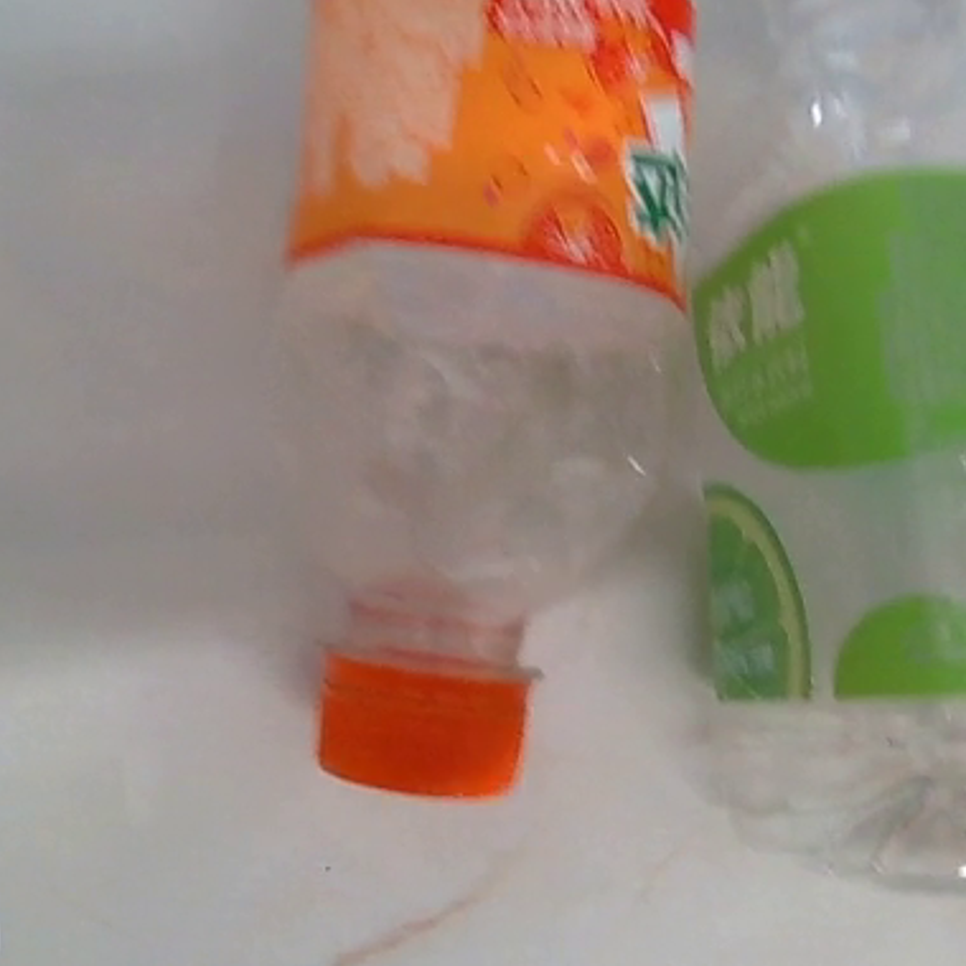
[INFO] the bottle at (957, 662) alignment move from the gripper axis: 0.06 m to the right, 0.00 m up
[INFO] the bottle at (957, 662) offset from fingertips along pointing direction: 0.03 m
